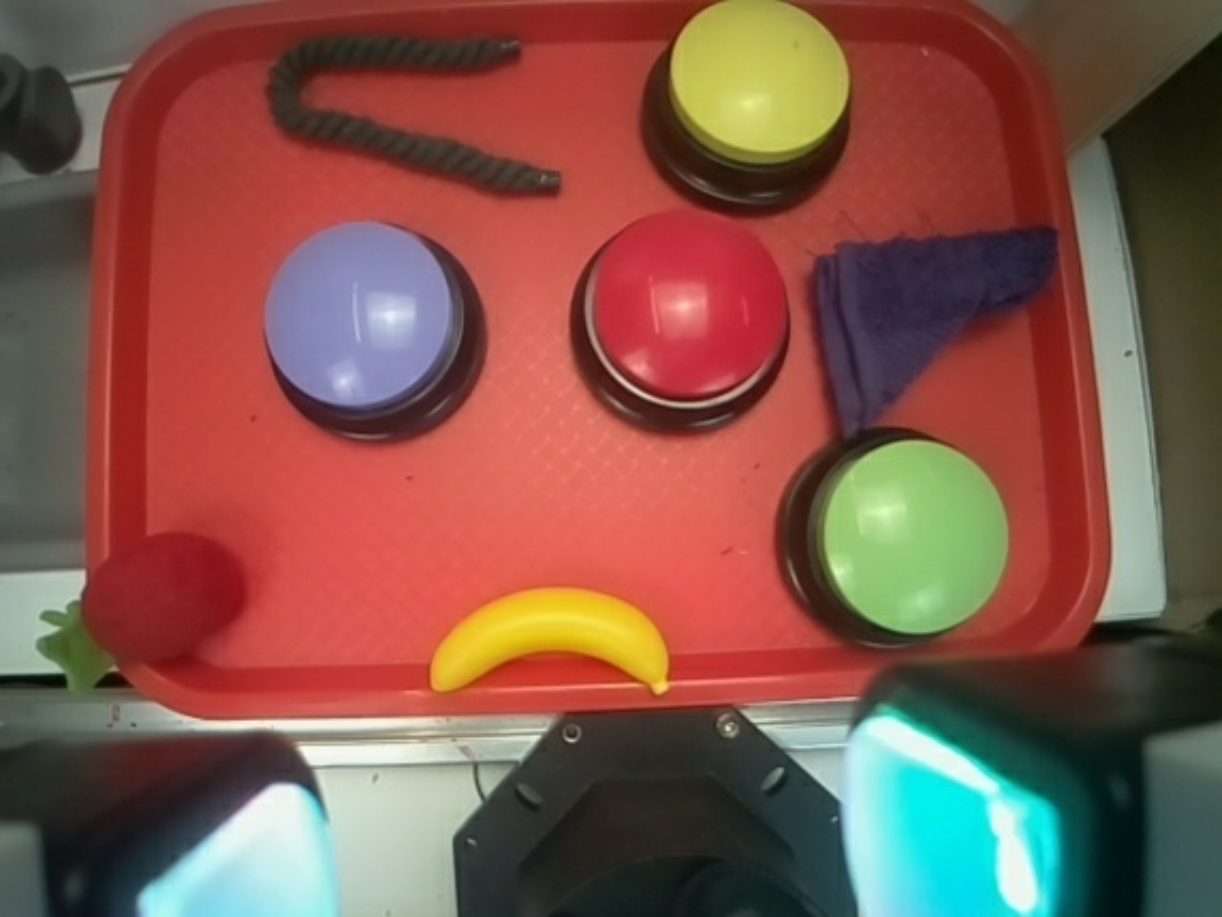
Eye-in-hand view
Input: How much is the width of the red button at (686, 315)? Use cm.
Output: 7.4 cm
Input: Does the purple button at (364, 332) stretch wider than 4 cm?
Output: Yes
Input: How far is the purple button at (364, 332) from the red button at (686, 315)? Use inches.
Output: 4.6 in
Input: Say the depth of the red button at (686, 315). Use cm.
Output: 25.4 cm
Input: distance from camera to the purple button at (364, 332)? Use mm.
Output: 250 mm
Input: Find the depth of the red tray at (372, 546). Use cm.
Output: 28.2 cm
